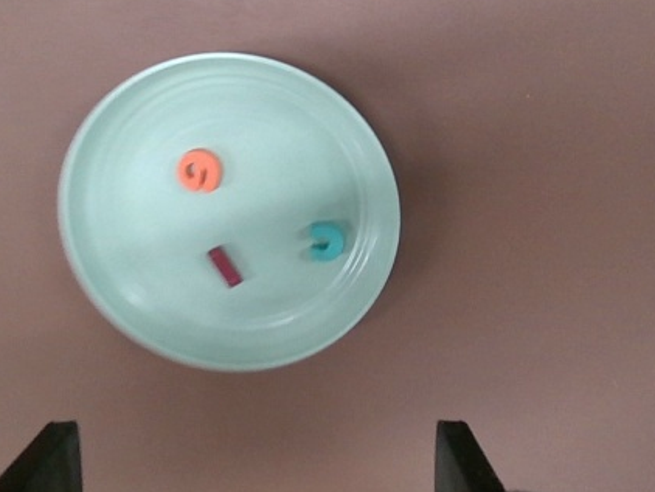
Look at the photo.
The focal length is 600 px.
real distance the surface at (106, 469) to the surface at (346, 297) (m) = 0.232
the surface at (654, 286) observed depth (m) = 0.404
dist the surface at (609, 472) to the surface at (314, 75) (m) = 0.363
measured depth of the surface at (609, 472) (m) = 0.464
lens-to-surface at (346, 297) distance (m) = 0.379
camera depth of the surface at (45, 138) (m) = 0.350
